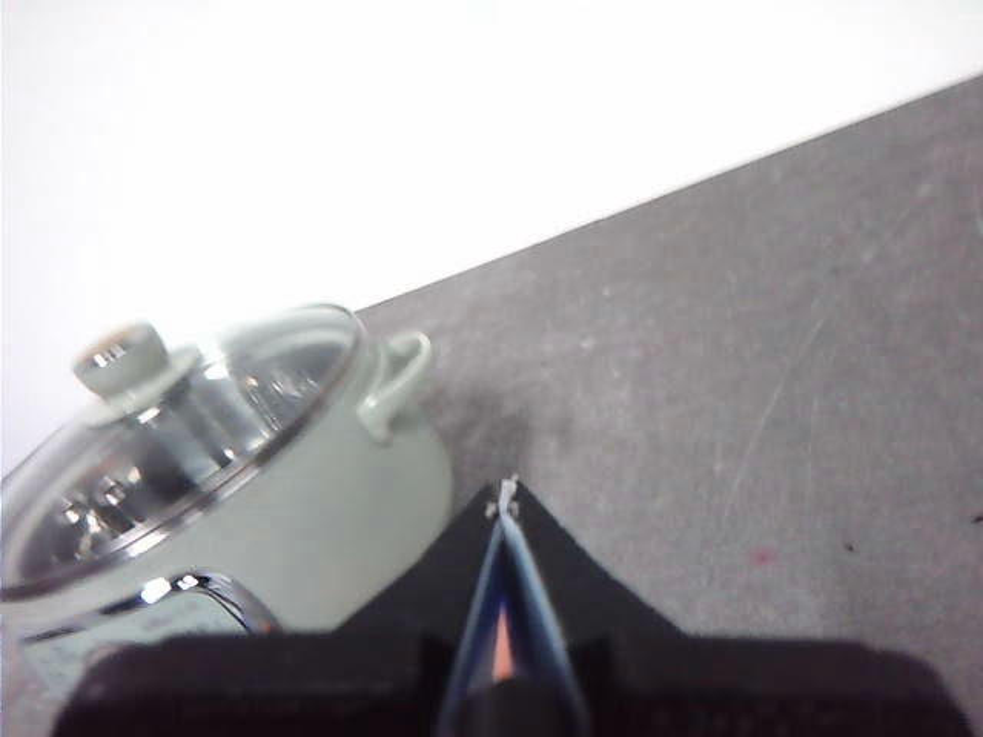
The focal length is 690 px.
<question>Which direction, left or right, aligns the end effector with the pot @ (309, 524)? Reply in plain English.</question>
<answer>The pot @ (309, 524) is positioned to the gripper's left.</answer>
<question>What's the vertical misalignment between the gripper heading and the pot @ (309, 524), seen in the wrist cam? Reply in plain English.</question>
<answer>In the gripper frame, the vertical correction needed to align with the pot @ (309, 524) is 11.5 cm down.</answer>
